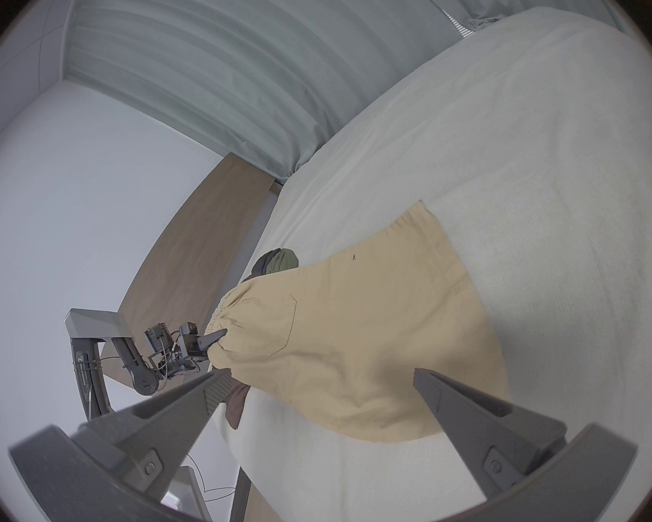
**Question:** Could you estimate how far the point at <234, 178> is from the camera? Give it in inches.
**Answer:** approximately 47 in

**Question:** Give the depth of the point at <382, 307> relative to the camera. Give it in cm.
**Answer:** approximately 24 cm

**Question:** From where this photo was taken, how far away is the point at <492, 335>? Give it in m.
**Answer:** approximately 0.13 m

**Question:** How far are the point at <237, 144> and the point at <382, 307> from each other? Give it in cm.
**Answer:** approximately 145 cm

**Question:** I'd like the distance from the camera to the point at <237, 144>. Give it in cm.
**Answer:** approximately 118 cm

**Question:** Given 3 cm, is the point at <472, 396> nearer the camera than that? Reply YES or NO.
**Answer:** NO

